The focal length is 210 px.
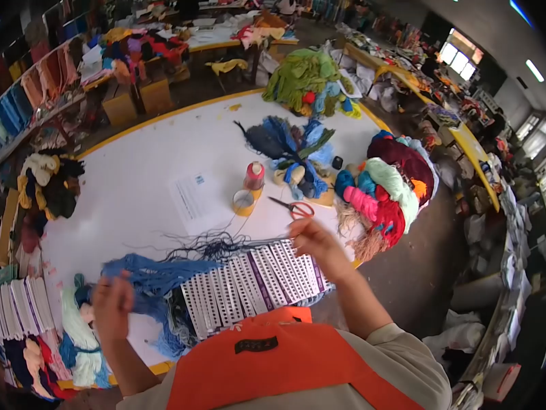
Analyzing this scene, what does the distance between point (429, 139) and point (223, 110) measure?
8.620 feet

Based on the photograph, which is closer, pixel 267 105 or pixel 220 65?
pixel 267 105

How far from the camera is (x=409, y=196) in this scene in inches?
32.40

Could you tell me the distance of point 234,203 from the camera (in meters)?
0.82

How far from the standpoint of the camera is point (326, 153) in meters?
1.09

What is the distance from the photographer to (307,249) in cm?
37.2

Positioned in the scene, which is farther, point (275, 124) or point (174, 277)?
point (275, 124)

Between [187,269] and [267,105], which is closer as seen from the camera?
[187,269]

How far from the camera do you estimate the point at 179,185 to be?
0.87 meters

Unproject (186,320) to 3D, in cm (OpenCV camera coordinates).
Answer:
(-27.8, 37.3, 56.4)

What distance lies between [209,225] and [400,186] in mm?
827

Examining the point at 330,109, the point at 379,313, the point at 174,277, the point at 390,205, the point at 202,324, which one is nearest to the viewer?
the point at 379,313

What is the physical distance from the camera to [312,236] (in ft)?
1.24

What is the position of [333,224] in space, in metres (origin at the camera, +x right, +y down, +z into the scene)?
(0.270, 0.088, 0.914)

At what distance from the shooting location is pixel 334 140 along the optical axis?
116.9 centimetres

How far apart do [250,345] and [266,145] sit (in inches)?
36.24

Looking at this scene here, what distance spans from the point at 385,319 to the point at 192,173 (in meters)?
0.91

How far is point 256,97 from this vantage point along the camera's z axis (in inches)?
49.31

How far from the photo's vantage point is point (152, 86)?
167.1 cm

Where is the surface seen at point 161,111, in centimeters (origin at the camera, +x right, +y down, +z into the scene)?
(-131.0, -111.9, 206.1)

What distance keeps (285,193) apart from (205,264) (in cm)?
45.4

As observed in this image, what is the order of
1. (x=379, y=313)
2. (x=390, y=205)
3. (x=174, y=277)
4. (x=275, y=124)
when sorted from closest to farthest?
(x=379, y=313) → (x=174, y=277) → (x=390, y=205) → (x=275, y=124)

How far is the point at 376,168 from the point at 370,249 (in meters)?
0.37
